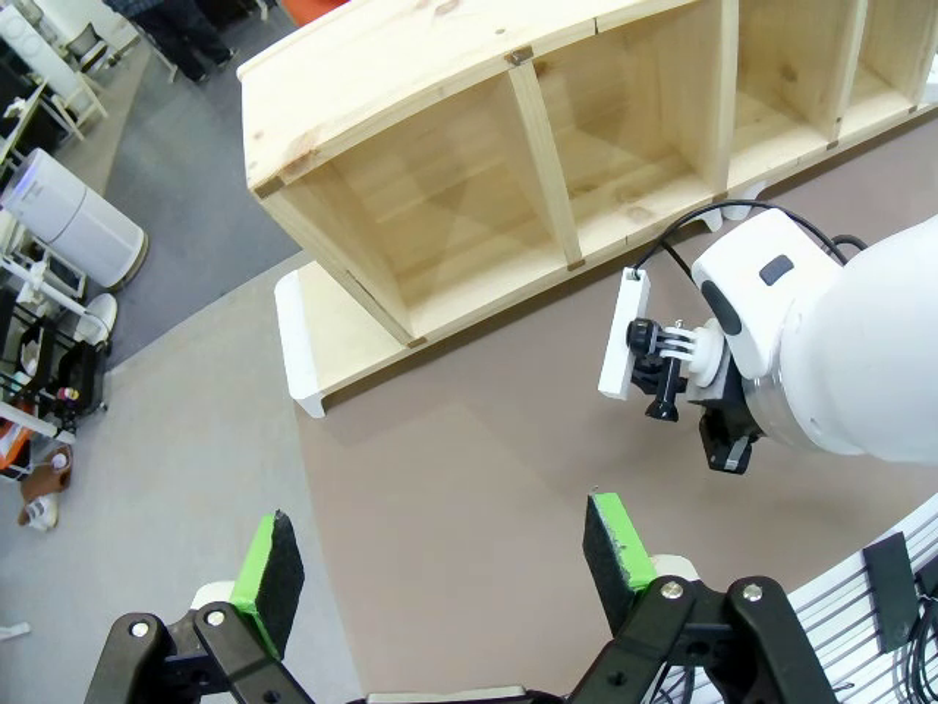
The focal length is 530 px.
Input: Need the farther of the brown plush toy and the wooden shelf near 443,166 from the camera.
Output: brown plush toy
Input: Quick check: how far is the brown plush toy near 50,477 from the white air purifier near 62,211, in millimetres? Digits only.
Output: 1312
